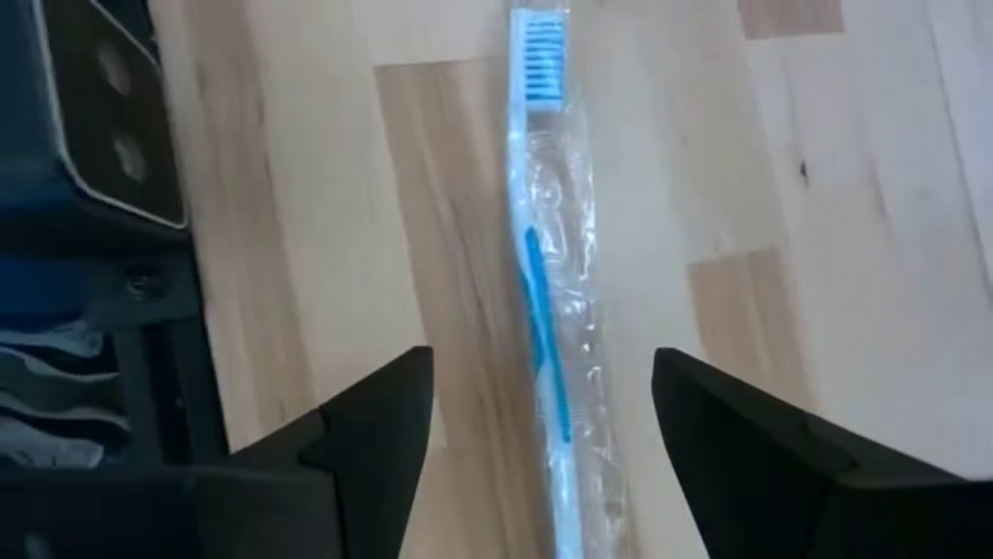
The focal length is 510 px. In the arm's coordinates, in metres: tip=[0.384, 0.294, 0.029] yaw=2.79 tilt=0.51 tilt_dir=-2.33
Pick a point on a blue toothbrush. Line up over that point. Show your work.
Blue toothbrush: at (543, 295)
Spot straight below the gripper: (505, 359)
Offset right in the image ≈ 0.009 m
Offset up in the image ≈ 0.018 m
Image right, in the arm's axes = (cos(yaw), sin(yaw)) = (cos(2.79), sin(2.79)) = (-0.939, 0.344)
Image up, in the arm's axes = (-sin(yaw), cos(yaw)) = (-0.344, -0.939)
Move = offset right × image right + offset up × image up = 0.009 × (-0.939, 0.344) + 0.018 × (-0.344, -0.939) = (-0.015, -0.014) m
New position = tip + move = (0.384, 0.294) + (-0.015, -0.014) = (0.369, 0.280) m
Distance to move = √((-0.015)² + (-0.014)²) = 0.021 m
Lined up already (within 0.02 m)? 0.021 ≥ 0.02, so no
